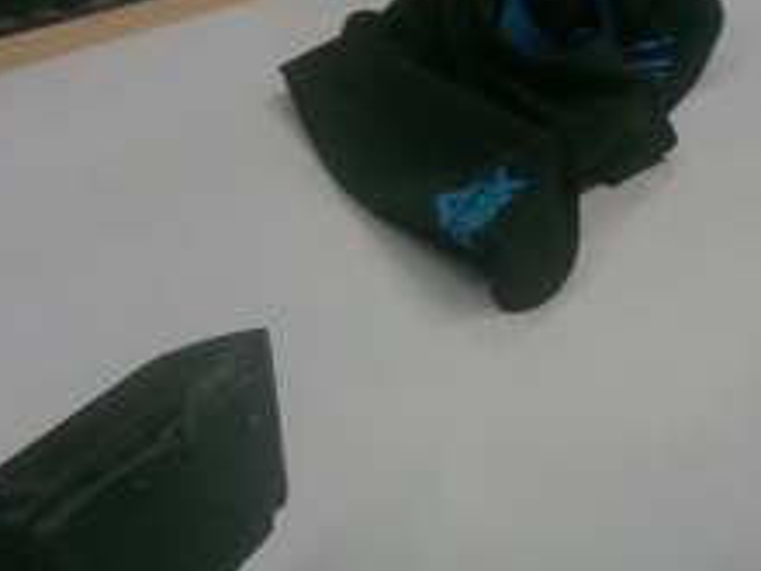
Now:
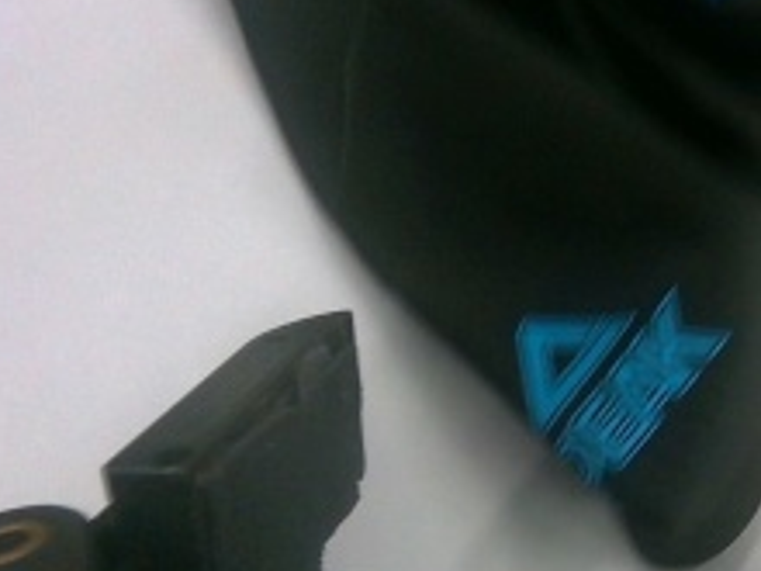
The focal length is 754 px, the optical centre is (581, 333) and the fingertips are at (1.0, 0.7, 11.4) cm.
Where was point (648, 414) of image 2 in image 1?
[492, 210]
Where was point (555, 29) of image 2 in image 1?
[454, 76]
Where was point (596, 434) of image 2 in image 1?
[469, 220]
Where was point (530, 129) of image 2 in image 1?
[441, 115]
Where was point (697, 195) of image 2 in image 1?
[513, 128]
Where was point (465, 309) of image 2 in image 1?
[412, 200]
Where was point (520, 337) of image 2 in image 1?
[437, 200]
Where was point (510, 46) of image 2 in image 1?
[432, 80]
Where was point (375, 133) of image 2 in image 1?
[370, 136]
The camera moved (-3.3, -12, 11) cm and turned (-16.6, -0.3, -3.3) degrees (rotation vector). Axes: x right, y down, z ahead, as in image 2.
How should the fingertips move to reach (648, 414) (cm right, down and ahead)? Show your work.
Same point in image 1: (492, 210)
Lens distortion: small
Corrected for the turn = (492, 210) rotated by (16.6, 0.3, 3.3) degrees = (502, -38)
Disparity in y = -38 - 414 = -452 px
Pixels from centre = -38 - 333 = -371 px
Depth = (focal length · move down - pixels from centre · move ahead) / disparity = (754 · (-12) - (-371) · 11) / (-452) = (-9048 - (-4081)) / (-452) = -4967 / (-452) = 11.0 cm
Right of the camera = (x - centre x) · depth / focal length = (648 - 581) · 11.0 / 754 = 1.0 cm
Down from the camera = (y - centre y) · depth / focal length = (414 - 333) · 11.0 / 754 = 1.2 cm
Offset = (right, down, depth) - fingertips = (1.0, 1.2, 11.0) - (1.0, 0.7, 11.4) = (0.0, 0.5, -0.4) cm
Between the fingers? yes
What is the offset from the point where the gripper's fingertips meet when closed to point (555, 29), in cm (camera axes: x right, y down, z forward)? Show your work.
Same point in image 1: (454, 76)
Lens distortion: small
Corrected for the turn = (454, 76) rotated by (16.6, 0.3, 3.3) degrees = (462, -211)
Disparity in y = -211 - 29 = -240 px
Pixels from centre = -211 - 333 = -544 px
Depth = (focal length · move down - pixels from centre · move ahead) / disparity = (754 · (-12) - (-544) · 11) / (-240) = (-9048 - (-5984)) / (-240) = -3064 / (-240) = 12.8 cm
Right of the camera = (x - centre x) · depth / focal length = (555 - 581) · 12.8 / 754 = -0.4 cm
Down from the camera = (y - centre y) · depth / focal length = (29 - 333) · 12.8 / 754 = -5.2 cm
Offset = (right, down, depth) - fingertips = (-0.4, -5.2, 12.8) - (1.0, 0.7, 11.4) = (-1.4, -5.9, 1.4) cm
Between the fingers? no
